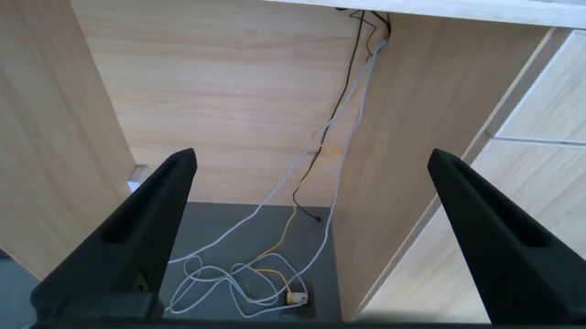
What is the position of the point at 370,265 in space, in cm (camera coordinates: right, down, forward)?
(18.9, 22.5, 76.5)

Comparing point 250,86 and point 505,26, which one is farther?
point 250,86

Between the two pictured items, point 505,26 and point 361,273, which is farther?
point 361,273

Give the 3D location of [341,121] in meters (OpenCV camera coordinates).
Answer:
(0.144, -0.158, 0.922)

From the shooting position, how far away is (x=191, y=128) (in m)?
0.954

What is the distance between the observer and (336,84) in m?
0.845

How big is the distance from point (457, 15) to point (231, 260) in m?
0.983

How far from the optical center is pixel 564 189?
427mm

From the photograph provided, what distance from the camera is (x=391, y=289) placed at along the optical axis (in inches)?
27.64

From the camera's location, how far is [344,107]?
34.82 inches

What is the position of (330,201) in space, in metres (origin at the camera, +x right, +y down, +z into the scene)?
(0.144, 0.107, 1.197)

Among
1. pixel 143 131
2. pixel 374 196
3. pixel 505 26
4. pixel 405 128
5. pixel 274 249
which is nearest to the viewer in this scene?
pixel 505 26

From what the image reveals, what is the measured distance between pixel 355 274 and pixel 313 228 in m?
0.319

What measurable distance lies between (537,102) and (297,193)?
885 mm

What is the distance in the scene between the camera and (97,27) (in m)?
0.737

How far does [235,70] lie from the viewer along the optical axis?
81.9 centimetres

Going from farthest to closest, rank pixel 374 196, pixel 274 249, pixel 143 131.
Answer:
pixel 274 249, pixel 143 131, pixel 374 196

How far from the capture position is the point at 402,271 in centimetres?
63.5

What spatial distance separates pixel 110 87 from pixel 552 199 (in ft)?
3.282

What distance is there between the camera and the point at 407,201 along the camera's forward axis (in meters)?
0.584

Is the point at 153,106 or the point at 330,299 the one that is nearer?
the point at 153,106

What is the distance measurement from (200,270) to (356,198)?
0.574 m

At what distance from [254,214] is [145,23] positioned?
2.337 feet
